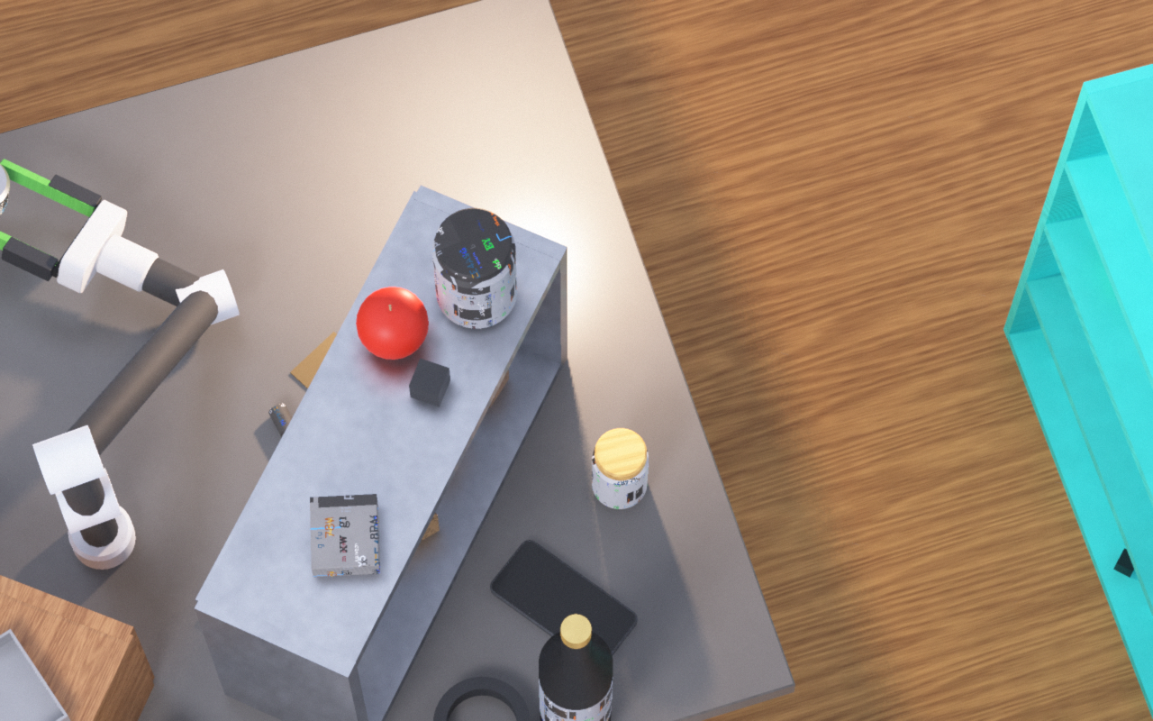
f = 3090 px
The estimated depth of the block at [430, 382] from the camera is 10.2 feet.
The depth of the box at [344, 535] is 10.0 feet.
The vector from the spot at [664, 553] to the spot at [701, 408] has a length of 3.2 feet.
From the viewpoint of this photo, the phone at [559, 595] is 11.0 feet away.
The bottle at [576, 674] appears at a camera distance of 10.1 feet.
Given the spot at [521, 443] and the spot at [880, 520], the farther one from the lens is the spot at [880, 520].
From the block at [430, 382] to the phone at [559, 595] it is 1.2 feet.
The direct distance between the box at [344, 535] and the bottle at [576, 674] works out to 0.9 feet.
